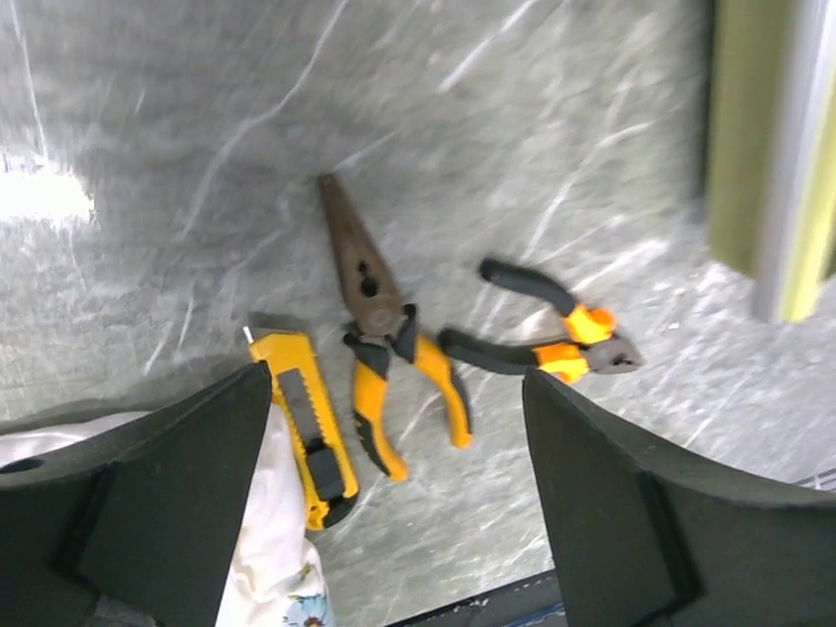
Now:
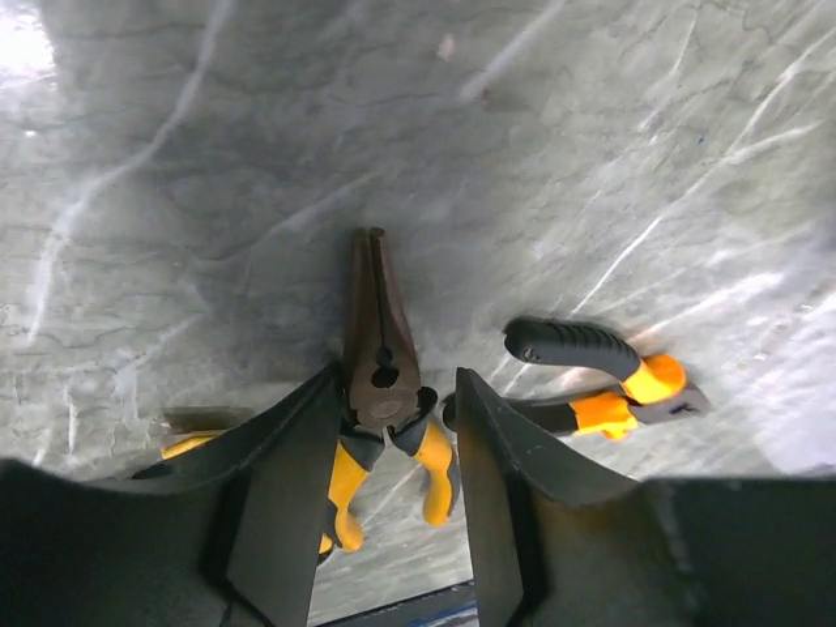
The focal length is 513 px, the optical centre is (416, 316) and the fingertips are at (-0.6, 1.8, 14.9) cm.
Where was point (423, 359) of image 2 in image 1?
[425, 289]
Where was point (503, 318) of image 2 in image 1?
[477, 256]
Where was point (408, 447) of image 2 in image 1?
[406, 353]
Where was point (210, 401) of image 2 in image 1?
[279, 310]
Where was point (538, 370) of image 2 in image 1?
[507, 312]
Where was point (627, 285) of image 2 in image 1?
[558, 238]
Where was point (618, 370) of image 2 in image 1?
[562, 306]
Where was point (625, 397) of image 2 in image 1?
[574, 343]
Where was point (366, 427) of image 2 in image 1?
[370, 337]
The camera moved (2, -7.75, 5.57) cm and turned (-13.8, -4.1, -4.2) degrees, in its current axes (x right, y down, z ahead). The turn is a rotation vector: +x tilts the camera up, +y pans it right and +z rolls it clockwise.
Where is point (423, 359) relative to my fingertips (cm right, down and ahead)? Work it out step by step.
Same point in image 1: (425, 289)
Lens distortion: small
Corrected for the turn = (425, 289) rotated by (13.8, 4.1, 4.2) degrees = (470, 163)
Disparity in y = 163 - 359 = -196 px
Pixels from centre = 163 - 316 = -153 px
Depth = (focal length × move down - pixels from centre × move ahead) / disparity = (513 × (-7.75) - (-153) × 5.57) / (-196) = (-3975.75 - (-852.21)) / (-196) = -3123.54 / (-196) = 15.9 cm
Right of the camera = (x - centre x) × depth / focal length = (423 - 416) × 15.9 / 513 = 0.2 cm
Down from the camera = (y - centre y) × depth / focal length = (359 - 316) × 15.9 / 513 = 1.3 cm
Offset = (right, down, depth) - fingertips = (0.2, 1.3, 15.9) - (-0.6, 1.8, 14.9) = (0.8, -0.5, 1.0) cm
Between the fingers? maybe
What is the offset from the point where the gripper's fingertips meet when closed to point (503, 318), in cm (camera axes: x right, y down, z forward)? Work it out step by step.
Same point in image 1: (477, 256)
Lens distortion: small
Corrected for the turn = (477, 256) rotated by (13.8, 4.1, 4.2) degrees = (529, 130)
Disparity in y = 130 - 318 = -188 px
Pixels from centre = 130 - 316 = -186 px
Depth = (focal length × move down - pixels from centre × move ahead) / disparity = (513 × (-7.75) - (-186) × 5.57) / (-188) = (-3975.75 - (-1036.02)) / (-188) = -2939.73 / (-188) = 15.6 cm
Right of the camera = (x - centre x) × depth / focal length = (503 - 416) × 15.6 / 513 = 2.6 cm
Down from the camera = (y - centre y) × depth / focal length = (318 - 316) × 15.6 / 513 = 0.1 cm
Offset = (right, down, depth) - fingertips = (2.6, 0.1, 15.6) - (-0.6, 1.8, 14.9) = (3.2, -1.7, 0.7) cm
Between the fingers? no
